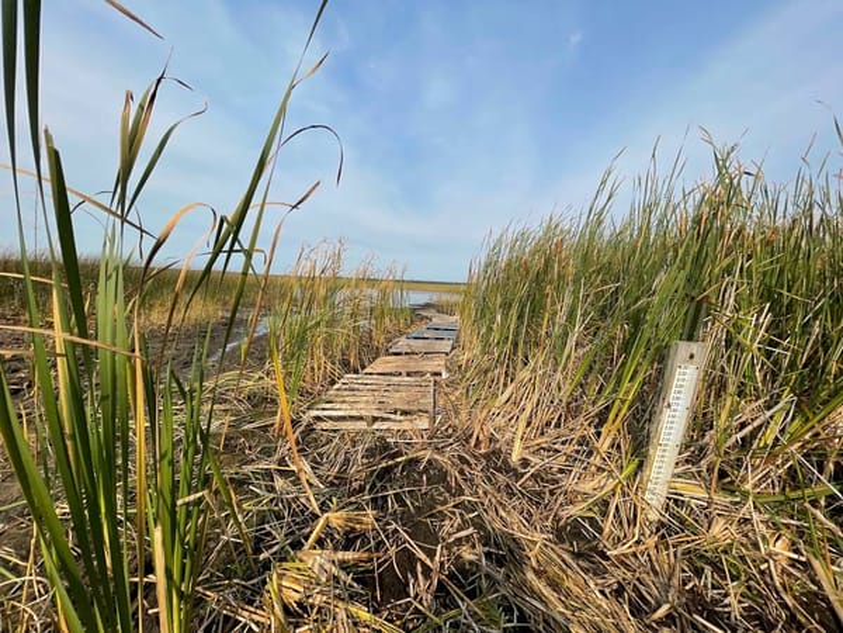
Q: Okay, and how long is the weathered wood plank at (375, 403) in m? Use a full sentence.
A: At its longest, the weathered wood plank at (375, 403) measures roughly 1.09 m.
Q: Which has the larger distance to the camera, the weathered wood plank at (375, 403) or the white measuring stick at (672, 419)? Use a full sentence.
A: From the camera's viewpoint, the farther of the weathered wood plank at (375, 403) and the white measuring stick at (672, 419) is the weathered wood plank.
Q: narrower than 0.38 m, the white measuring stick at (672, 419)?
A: Yes.
